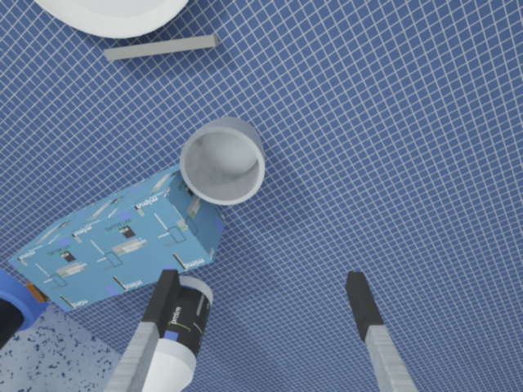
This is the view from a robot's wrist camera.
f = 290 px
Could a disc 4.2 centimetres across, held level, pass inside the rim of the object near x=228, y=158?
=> yes
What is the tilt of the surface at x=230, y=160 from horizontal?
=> approx. 0°
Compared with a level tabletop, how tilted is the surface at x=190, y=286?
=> approx. 89°
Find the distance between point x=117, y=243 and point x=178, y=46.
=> approx. 17.6 centimetres
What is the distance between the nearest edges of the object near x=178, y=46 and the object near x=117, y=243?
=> approx. 9.7 centimetres
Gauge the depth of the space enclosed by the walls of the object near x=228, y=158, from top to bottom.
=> approx. 4.5 centimetres
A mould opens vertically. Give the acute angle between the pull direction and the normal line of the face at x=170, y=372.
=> approx. 54°
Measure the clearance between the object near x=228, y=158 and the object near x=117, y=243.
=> approx. 1.0 centimetres
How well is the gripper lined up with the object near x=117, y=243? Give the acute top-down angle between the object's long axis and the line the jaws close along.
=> approx. 26°
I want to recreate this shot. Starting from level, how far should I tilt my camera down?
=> approx. 60°
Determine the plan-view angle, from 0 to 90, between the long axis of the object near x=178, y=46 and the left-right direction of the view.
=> approx. 7°
